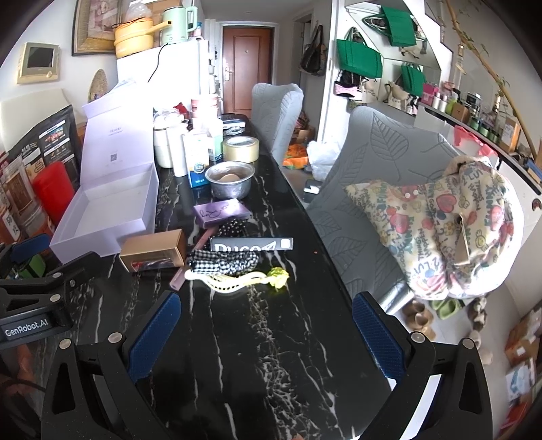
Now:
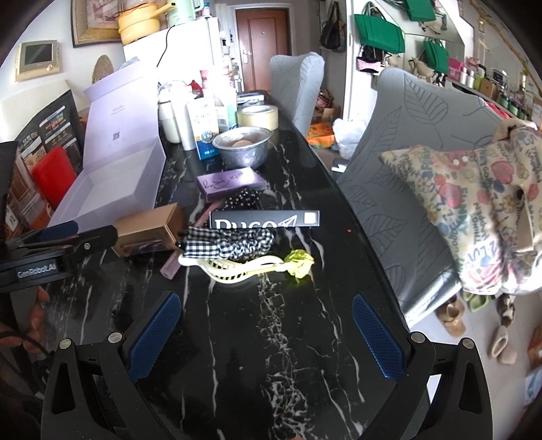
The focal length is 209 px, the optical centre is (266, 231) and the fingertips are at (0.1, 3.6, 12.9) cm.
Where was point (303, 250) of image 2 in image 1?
[281, 267]
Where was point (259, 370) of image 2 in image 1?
[253, 354]
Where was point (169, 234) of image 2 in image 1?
[178, 254]
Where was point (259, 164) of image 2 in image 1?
[243, 196]
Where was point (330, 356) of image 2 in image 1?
[303, 343]
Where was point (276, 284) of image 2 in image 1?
[261, 292]
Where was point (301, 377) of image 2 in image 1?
[284, 358]
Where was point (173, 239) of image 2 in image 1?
[180, 258]
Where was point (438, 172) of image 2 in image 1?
[390, 204]
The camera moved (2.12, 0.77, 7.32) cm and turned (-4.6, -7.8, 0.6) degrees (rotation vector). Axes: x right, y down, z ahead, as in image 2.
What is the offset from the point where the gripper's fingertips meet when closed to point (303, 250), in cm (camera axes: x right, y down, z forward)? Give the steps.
In image 1: (281, 267)
Lens distortion: small
With the camera's turn undone = (281, 267) rotated by (4.6, 7.8, -0.6) degrees = (310, 250)
Disparity in x = 310 - 303 = 7 px, too small to triangulate
Depth by eye ≈ 19.8 cm
Right of the camera = (x - centre x) · depth / focal length = (303 - 266) · 19.8 / 209 = 3.5 cm
Down from the camera = (y - centre y) · depth / focal length = (250 - 231) · 19.8 / 209 = 1.8 cm
From the fingertips = (right, down, depth) - fingertips = (3.5, 1.8, 19.8) - (0.1, 3.6, 12.9) = (3.4, -1.8, 6.9) cm
Between the fingers? no
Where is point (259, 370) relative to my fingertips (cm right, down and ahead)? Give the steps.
In image 1: (253, 354)
Lens distortion: large, but it mostly cancels out here
With the camera's turn undone = (253, 354) rotated by (4.6, 7.8, -0.6) degrees = (283, 332)
Disparity in y = 332 - 370 = -38 px
Pixels from centre = 332 - 231 = 101 px
Depth = (focal length · move down - pixels from centre · move ahead) / disparity = (209 · 0.77 - 101 · 7.32) / (-38) = (160.93 - 739.32) / (-38) = -578.39 / (-38) = 15.2 cm
Right of the camera ≈ -0.6 cm
Down from the camera ≈ 12.1 cm
From the fingertips = (right, down, depth) - fingertips = (-0.6, 12.1, 15.2) - (0.1, 3.6, 12.9) = (-0.7, 8.5, 2.3) cm
Between the fingers? no
